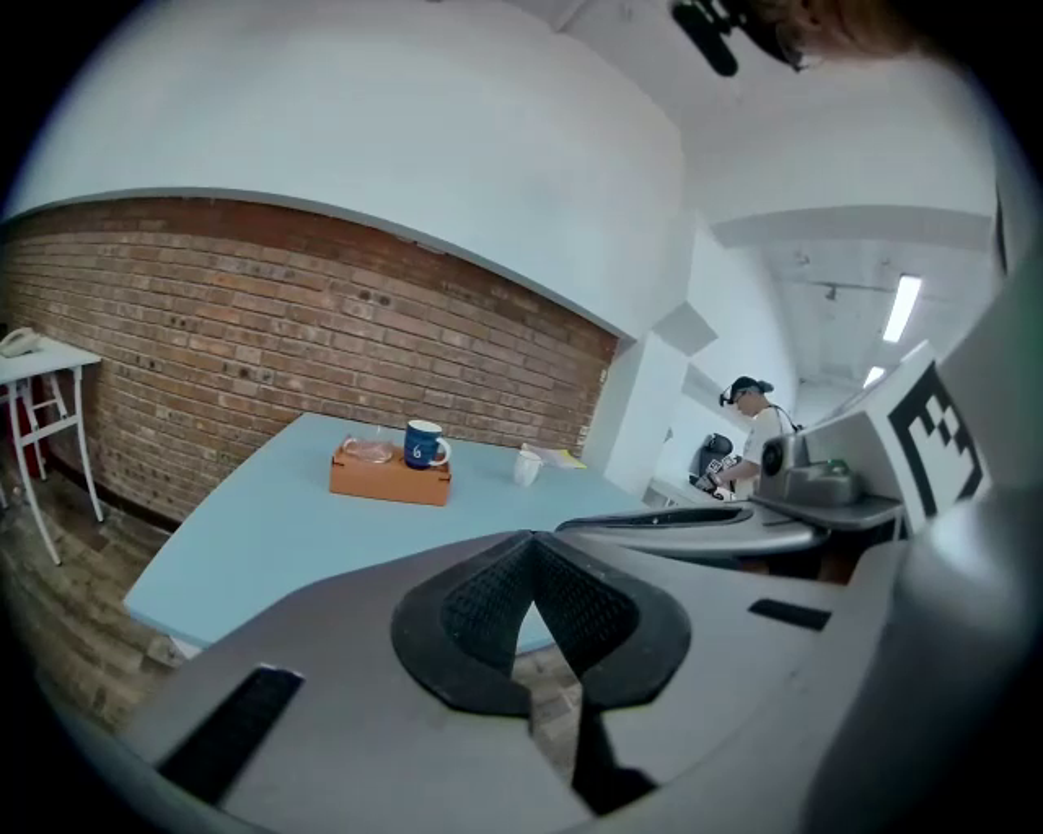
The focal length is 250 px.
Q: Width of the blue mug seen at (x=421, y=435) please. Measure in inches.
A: 3.4 inches
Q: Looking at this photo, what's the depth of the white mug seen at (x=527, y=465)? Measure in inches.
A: 28.0 inches
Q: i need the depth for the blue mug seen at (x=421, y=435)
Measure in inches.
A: 18.4 inches
